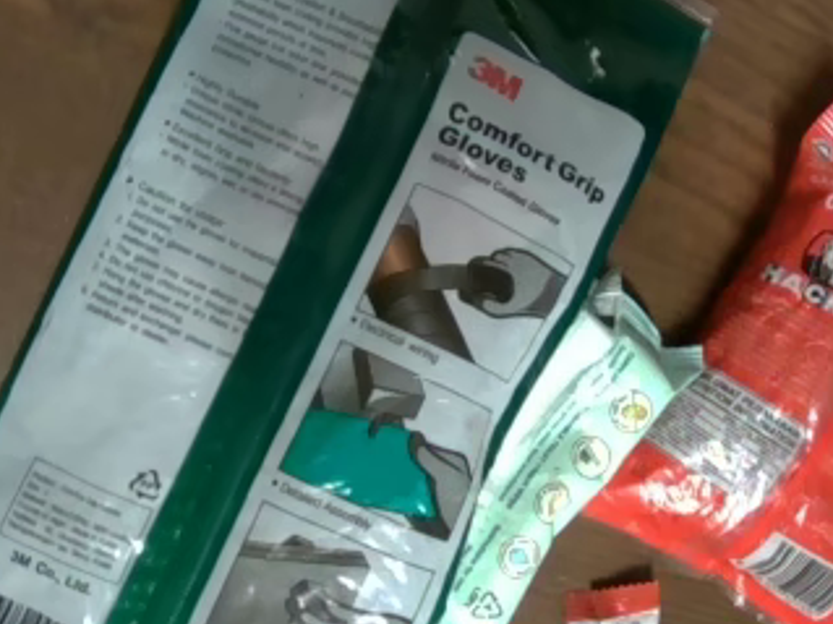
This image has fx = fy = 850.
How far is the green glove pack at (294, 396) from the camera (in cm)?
23.0
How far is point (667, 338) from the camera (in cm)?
29.0
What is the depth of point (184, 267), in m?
0.23
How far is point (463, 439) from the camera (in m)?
0.23
